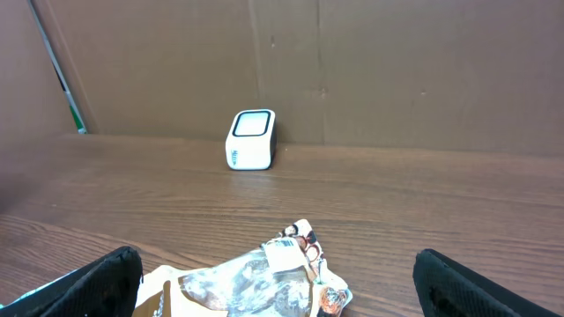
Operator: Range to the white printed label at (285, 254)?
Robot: Roughly 12.2 in from the viewpoint.
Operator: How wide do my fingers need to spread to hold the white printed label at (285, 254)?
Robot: Around 1.5 in, I'd say.
